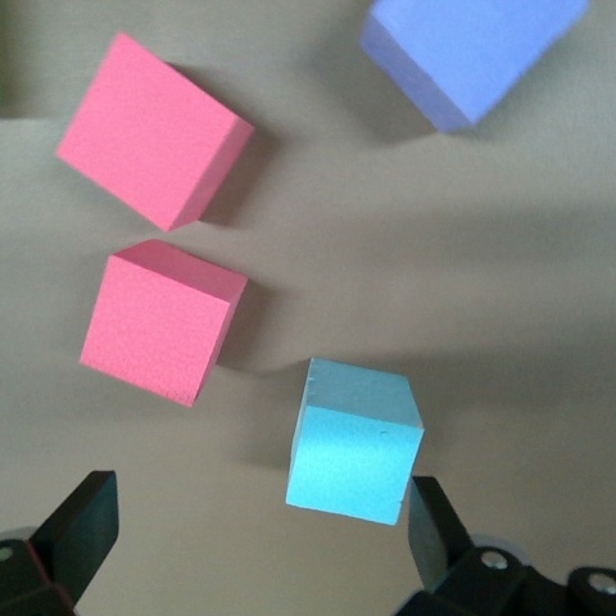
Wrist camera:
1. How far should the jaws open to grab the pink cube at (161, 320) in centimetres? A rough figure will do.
around 6 centimetres
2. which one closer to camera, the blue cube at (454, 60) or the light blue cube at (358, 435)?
the blue cube
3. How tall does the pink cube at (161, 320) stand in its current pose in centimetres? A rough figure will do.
around 6 centimetres
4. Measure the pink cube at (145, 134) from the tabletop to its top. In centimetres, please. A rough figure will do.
around 6 centimetres
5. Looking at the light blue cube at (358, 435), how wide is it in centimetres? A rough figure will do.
around 6 centimetres
